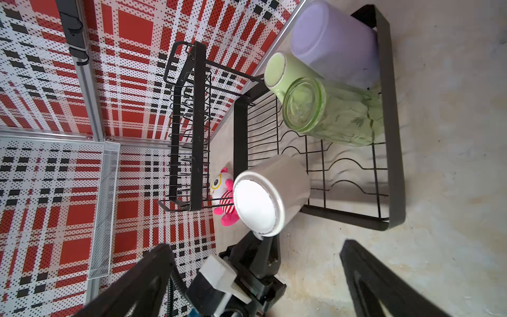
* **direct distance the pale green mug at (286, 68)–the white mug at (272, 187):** 197 mm
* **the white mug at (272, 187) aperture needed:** 113 mm
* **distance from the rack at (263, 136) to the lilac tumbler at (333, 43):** 328 mm
